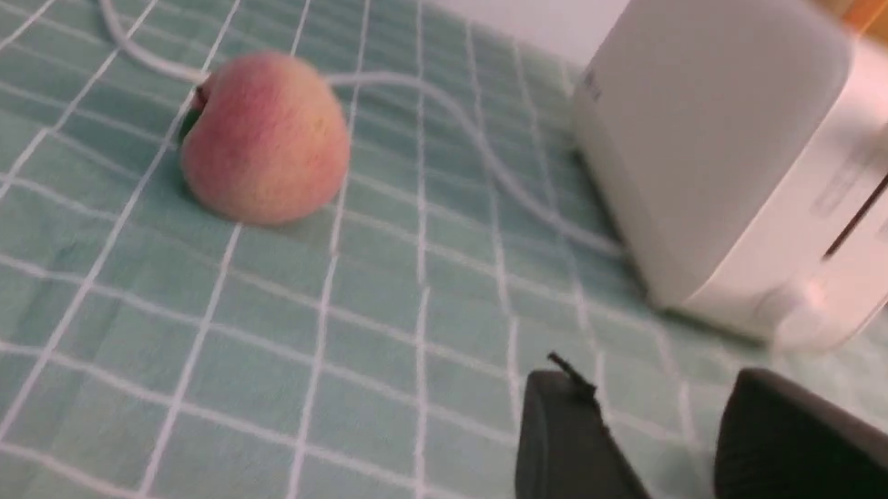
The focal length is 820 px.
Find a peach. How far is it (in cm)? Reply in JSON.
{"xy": [264, 137], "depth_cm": 33.5}
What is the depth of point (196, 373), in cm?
28.8
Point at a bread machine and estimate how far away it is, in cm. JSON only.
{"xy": [721, 137], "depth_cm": 42.9}
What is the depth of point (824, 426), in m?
0.098
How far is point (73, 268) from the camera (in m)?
0.303
